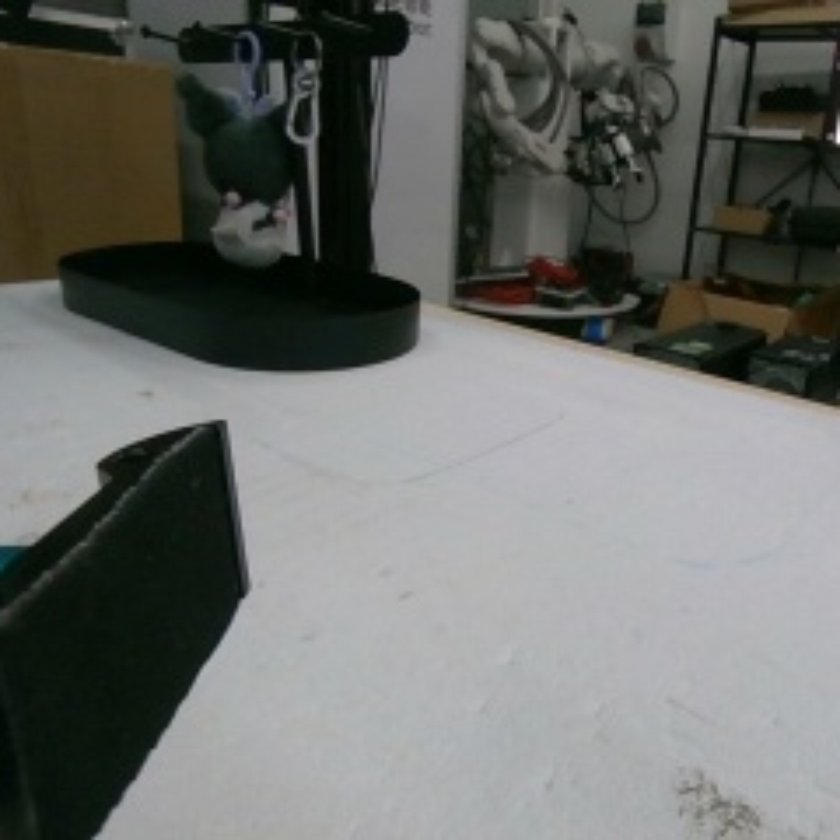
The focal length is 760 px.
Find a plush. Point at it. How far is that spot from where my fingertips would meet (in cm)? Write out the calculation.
Where the fingertips would meet: at (581, 476), depth ≈ 11.2 cm
Plush: at (236, 120), depth ≈ 52.7 cm
Forward = object depth − fingertip depth = 52.7 − 11.2 = 41.5 cm
Right of the fingertips ≈ -20.7 cm
Down from the fingertips ≈ -21.8 cm
Total distance = √(forward² + right² + down²) = √(41.5² + (-20.7)² + (-21.8)²) = 51.2 cm
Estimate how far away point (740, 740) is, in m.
0.18
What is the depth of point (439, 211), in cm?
244.4
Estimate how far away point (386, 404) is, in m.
0.39
